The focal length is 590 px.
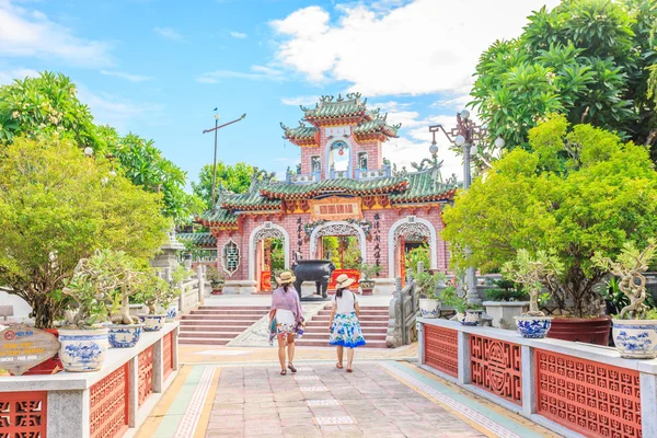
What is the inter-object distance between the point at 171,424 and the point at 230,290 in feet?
60.7

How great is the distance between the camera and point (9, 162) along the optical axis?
1051cm

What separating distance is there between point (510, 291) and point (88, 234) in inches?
282

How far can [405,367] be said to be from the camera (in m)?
8.58

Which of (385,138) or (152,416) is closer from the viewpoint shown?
(152,416)

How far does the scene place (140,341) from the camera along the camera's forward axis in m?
5.70

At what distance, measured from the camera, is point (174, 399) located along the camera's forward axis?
6.37 metres

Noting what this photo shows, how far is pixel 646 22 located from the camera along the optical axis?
12891mm

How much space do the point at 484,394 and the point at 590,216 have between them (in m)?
3.08

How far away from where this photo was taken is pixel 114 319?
5266 mm

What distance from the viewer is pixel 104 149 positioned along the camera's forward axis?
1831 cm

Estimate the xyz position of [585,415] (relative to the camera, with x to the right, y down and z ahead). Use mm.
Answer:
(1987, 1521, 4566)

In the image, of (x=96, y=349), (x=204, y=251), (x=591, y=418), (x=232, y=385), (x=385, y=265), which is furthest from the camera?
(x=204, y=251)

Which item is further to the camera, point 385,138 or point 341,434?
point 385,138

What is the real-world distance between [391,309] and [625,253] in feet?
26.3

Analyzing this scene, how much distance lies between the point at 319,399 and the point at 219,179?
3066 centimetres

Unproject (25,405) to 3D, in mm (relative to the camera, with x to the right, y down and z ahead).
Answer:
(-1795, 1107, 3498)

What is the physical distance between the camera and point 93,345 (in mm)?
3715

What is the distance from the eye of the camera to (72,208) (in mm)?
9008

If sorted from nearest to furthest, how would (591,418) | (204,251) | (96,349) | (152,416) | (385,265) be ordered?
(96,349) < (591,418) < (152,416) < (385,265) < (204,251)

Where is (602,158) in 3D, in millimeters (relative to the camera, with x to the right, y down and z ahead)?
(4188, -928, 9008)

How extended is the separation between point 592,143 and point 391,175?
45.3ft
